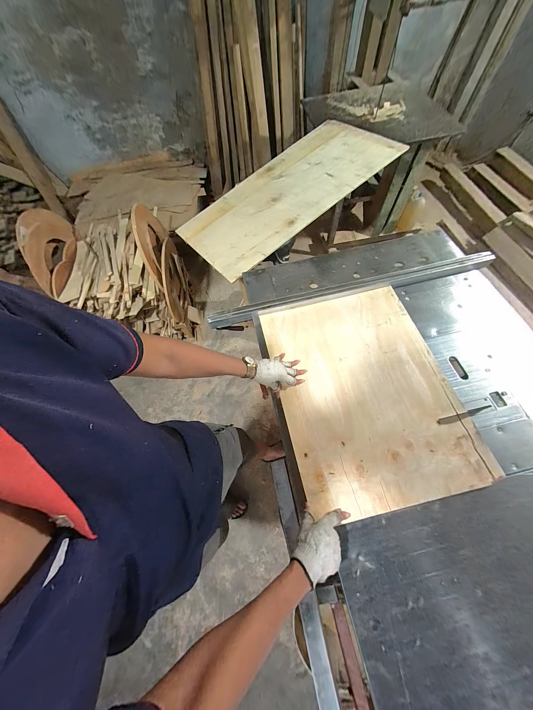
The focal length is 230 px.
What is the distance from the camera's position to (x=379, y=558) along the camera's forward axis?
0.514 metres

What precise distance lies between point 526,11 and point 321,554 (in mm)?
2905

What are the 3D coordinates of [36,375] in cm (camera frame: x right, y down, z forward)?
(-20.3, 1.8, 20.1)

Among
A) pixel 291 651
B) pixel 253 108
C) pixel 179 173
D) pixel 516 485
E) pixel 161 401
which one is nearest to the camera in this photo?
pixel 516 485

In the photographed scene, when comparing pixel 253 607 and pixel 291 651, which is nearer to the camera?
pixel 253 607

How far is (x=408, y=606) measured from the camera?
476 millimetres

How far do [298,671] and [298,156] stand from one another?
2.167 metres

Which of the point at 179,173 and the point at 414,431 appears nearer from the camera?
the point at 414,431

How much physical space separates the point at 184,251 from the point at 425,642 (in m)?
2.139

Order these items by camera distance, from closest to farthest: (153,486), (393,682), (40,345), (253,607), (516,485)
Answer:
(40,345), (153,486), (253,607), (393,682), (516,485)

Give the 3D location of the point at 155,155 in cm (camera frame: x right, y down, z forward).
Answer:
(-89.4, -161.2, 183.8)

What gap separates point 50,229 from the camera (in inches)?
45.63

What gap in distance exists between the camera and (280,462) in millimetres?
624

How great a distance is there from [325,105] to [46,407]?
68.14 inches

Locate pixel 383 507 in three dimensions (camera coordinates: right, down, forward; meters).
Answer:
(0.281, 0.367, 0.548)

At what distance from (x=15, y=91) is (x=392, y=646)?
3282mm

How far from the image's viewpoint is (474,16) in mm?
1319

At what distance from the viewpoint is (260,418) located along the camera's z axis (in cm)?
132.6

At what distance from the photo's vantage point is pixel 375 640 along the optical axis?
457 mm

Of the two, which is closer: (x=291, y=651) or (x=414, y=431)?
(x=414, y=431)

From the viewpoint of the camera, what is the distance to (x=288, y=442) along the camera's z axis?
2.089 feet

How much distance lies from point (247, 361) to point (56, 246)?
4.346ft

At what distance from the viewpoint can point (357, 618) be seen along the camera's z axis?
18.66 inches
